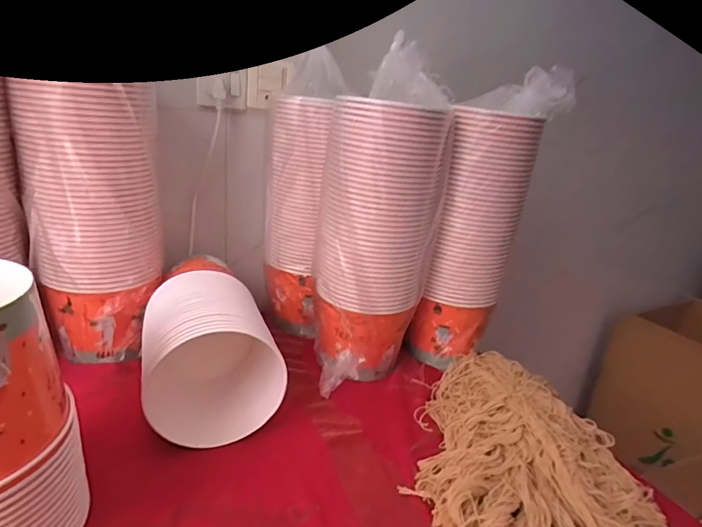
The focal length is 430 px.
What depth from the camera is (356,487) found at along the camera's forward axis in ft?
1.66

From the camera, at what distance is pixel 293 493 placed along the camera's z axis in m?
0.49

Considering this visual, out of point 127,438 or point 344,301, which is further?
point 344,301

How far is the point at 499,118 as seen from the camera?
604mm

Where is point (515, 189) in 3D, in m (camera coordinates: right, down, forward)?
(0.248, -0.111, 0.650)

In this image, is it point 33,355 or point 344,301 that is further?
point 344,301

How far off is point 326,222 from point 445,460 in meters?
0.36

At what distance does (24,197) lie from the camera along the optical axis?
1.890 ft

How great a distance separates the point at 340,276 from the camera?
24.88 inches

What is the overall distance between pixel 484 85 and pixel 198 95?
1.673 feet

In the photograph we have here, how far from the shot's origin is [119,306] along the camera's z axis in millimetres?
641

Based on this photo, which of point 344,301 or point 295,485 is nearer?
point 295,485

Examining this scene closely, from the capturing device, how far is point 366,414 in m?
0.62

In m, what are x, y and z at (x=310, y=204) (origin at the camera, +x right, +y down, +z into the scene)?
(-0.068, -0.098, 0.721)

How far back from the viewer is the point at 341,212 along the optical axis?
2.000 feet

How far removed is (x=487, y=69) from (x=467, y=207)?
296 mm

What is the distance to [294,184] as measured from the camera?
71.7cm

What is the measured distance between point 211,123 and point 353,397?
20.74 inches

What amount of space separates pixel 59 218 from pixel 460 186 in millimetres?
556

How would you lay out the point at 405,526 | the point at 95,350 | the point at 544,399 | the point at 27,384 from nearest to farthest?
the point at 27,384
the point at 405,526
the point at 544,399
the point at 95,350

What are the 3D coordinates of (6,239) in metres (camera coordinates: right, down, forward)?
(-0.460, -0.032, 0.574)

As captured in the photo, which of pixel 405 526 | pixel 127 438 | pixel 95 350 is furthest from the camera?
pixel 95 350

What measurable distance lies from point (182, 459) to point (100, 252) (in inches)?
11.77
